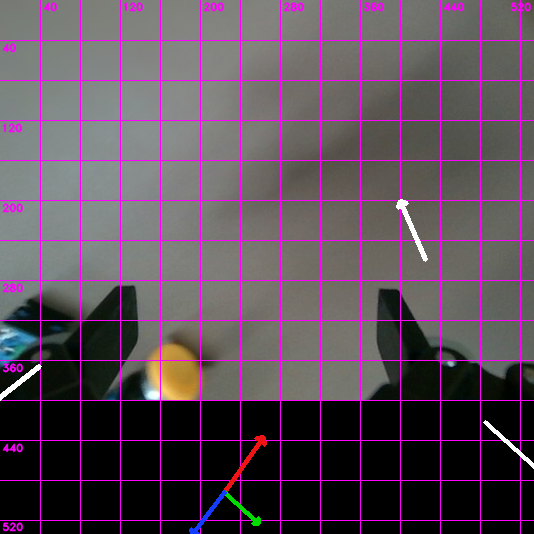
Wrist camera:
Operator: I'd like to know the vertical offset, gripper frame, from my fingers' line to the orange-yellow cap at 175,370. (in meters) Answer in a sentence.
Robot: The up/down offset of the orange-yellow cap at 175,370 from the tool axis, in the gripper frame, is 0.092 meters down.
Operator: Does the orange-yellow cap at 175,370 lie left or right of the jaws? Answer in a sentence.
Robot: To center on the orange-yellow cap at 175,370, the arm must translate left.
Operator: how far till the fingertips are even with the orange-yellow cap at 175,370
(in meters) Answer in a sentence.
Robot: The approach depth from the fingertips to the orange-yellow cap at 175,370 is about 0.084 meters.
